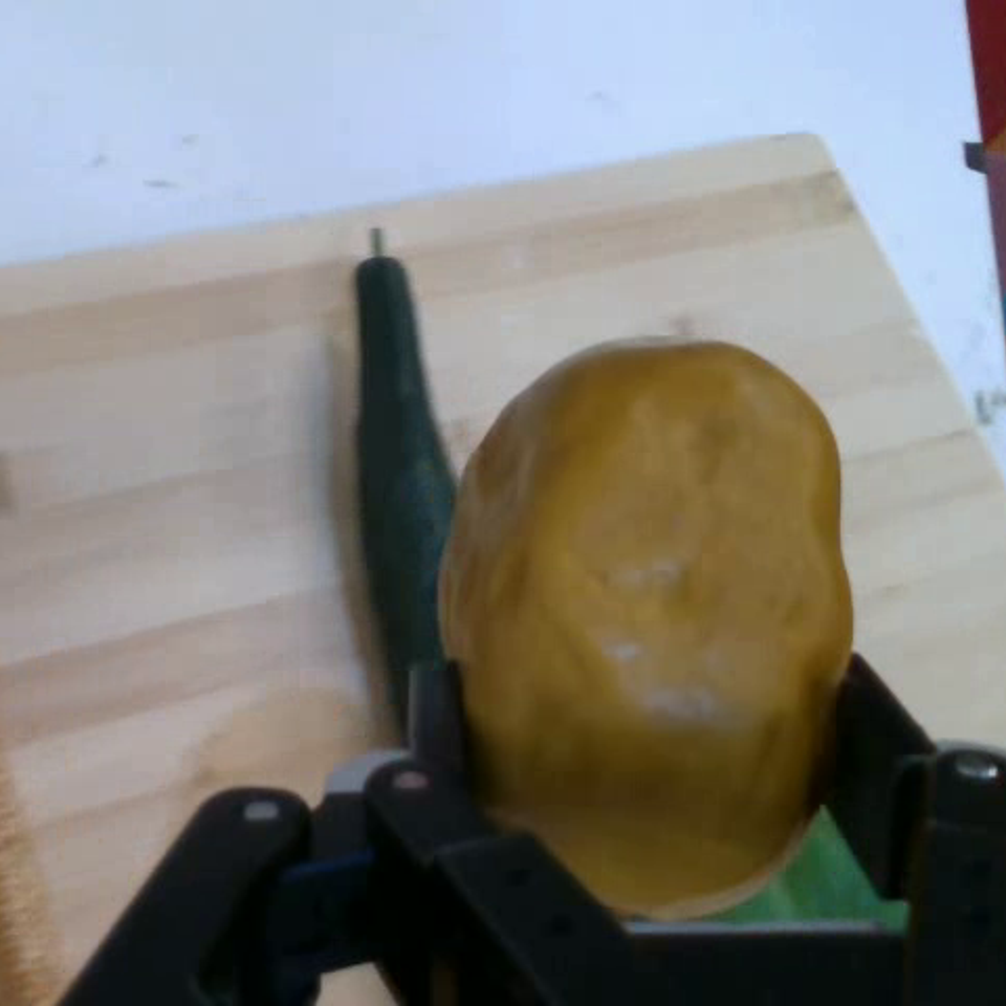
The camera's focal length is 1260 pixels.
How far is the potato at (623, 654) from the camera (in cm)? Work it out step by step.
Actual span ≈ 5.2 cm
Edges: (461, 677), (851, 622)
Apparent span = √((851 - 461)² + (677 - 622)²) = 394 px
Depth = focal length · actual span / apparent span = 1260 · 5.2 / 394 = 16.6 cm
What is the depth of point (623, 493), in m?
0.163
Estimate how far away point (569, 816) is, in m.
0.159
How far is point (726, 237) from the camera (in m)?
0.492
